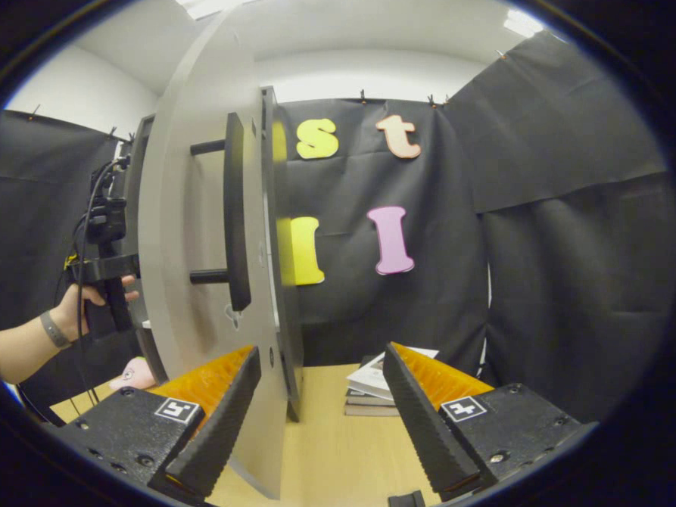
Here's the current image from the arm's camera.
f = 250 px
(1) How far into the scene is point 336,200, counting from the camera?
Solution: 1.00 metres
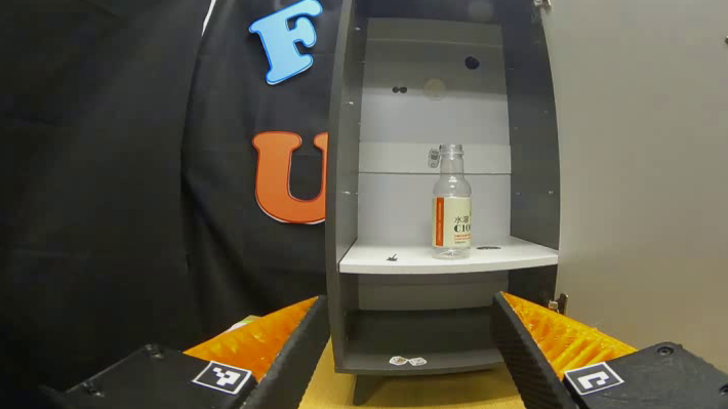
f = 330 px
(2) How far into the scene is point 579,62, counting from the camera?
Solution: 0.36 metres
